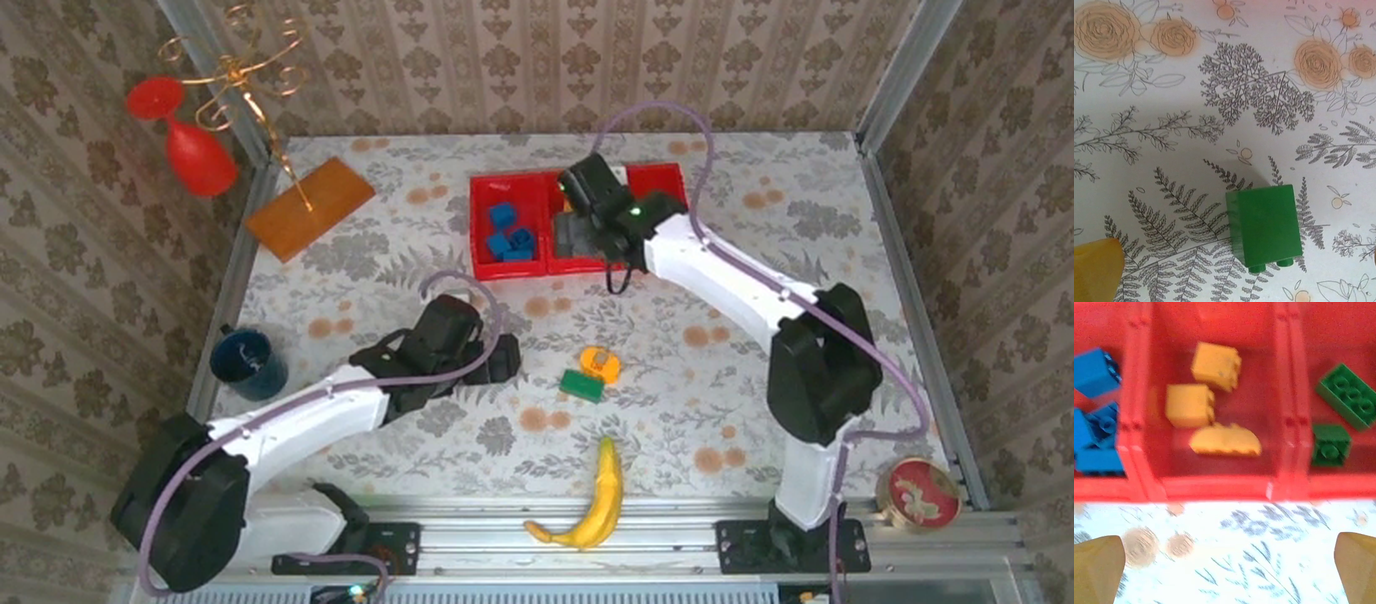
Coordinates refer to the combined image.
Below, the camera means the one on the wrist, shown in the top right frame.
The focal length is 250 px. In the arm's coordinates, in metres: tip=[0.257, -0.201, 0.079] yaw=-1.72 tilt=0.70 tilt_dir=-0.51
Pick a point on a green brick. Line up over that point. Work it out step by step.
Green brick: at (1264, 226)
Spot straight below the gripper: (1218, 232)
Gap right in the image ≈ 0.017 m
Gap up in the image ≈ 0.006 m
Image right, in the arm's axes = (cos(yaw), sin(yaw)) = (cos(-1.72), sin(-1.72)) = (-0.149, -0.989)
Image up, in the arm's axes = (-sin(yaw), cos(yaw)) = (0.989, -0.149)
Move = gap right × image right + gap up × image up = 0.017 × (-0.149, -0.989) + 0.006 × (0.989, -0.149) = (0.003, -0.018) m
New position = tip + move = (0.257, -0.201) + (0.003, -0.018) = (0.260, -0.219) m
Length of the move = √(0.003² + (-0.018)²) = 0.018 m
Already lined up (within 0.02 m)? 0.018 < 0.02, so yes
